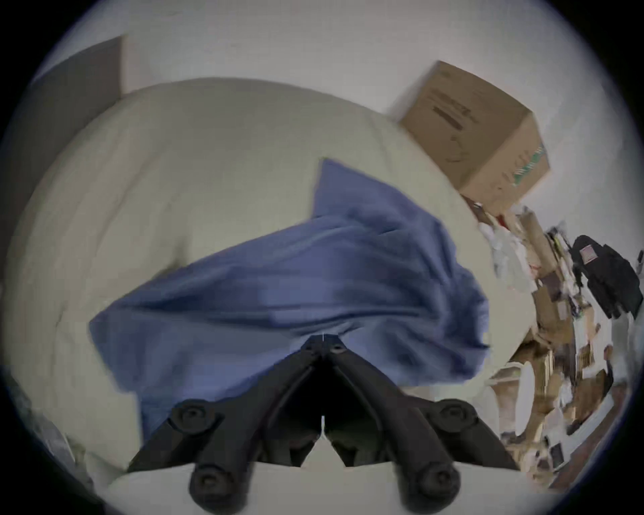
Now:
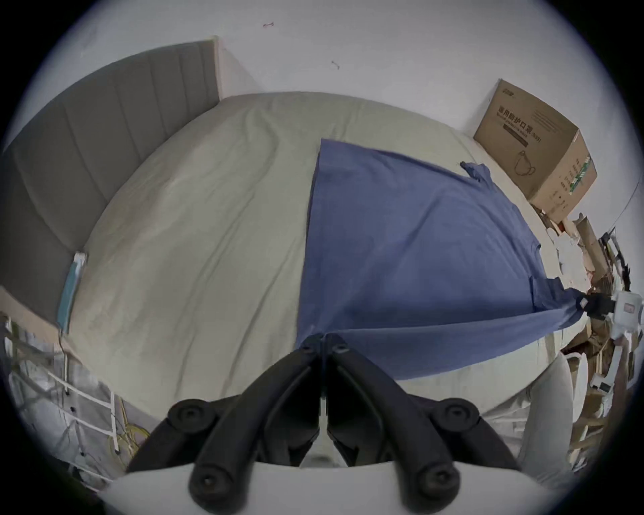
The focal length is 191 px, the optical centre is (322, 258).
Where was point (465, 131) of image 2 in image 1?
[389, 115]
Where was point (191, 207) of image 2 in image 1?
out of view
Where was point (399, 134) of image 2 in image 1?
[277, 112]
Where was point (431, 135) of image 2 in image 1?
[332, 113]
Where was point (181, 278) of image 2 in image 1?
out of view
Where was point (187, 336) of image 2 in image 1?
out of view
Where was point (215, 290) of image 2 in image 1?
out of view
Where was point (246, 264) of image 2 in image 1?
out of view
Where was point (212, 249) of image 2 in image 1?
out of view
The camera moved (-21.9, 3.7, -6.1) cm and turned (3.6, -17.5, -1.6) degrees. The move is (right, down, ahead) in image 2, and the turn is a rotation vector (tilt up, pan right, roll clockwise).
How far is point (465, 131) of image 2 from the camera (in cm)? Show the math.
In image 1: (389, 115)
Lens distortion: too large to triangulate
Depth by eye ≈ 78.5 cm
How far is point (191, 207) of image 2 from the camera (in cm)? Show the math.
In image 1: out of view, so can't triangulate
Depth by eye ≈ 25.7 cm
